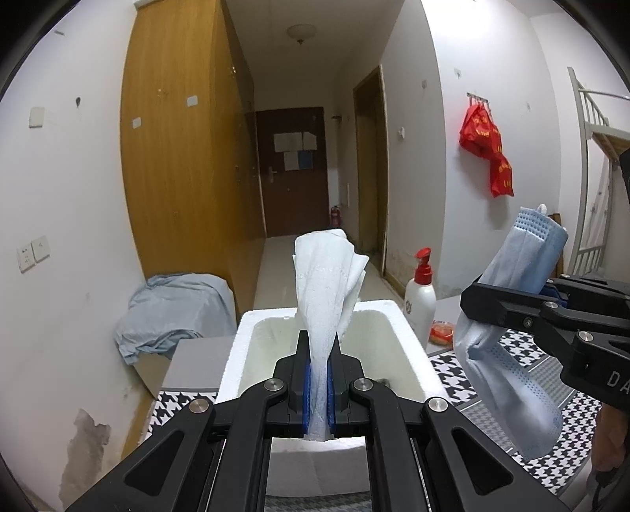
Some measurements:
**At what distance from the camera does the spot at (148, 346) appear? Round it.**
Looks like 85 cm.

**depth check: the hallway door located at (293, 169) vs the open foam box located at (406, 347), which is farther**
I'd go with the hallway door.

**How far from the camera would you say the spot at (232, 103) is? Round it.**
Depth: 145 cm.

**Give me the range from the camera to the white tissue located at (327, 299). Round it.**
Approximately 11 cm.

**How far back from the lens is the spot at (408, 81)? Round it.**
The depth is 119 cm.

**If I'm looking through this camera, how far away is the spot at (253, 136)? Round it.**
Approximately 279 cm.

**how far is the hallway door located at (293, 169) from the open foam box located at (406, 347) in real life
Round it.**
The distance is about 364 cm.

